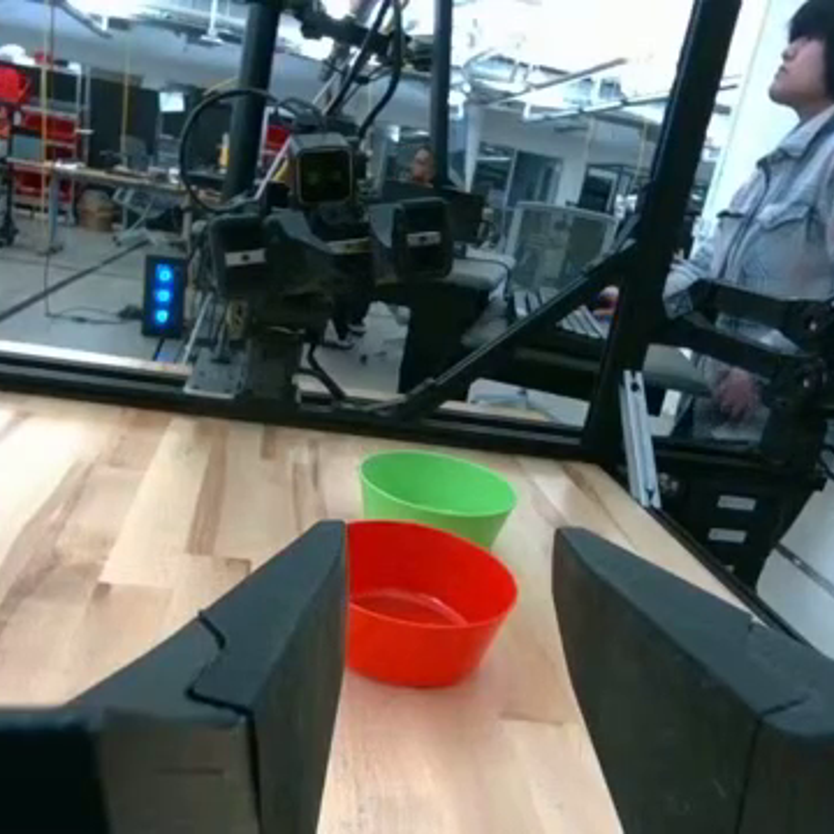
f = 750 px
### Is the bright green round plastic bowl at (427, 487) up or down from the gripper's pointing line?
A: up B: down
B

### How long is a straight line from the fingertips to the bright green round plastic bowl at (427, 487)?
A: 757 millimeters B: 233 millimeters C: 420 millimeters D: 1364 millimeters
C

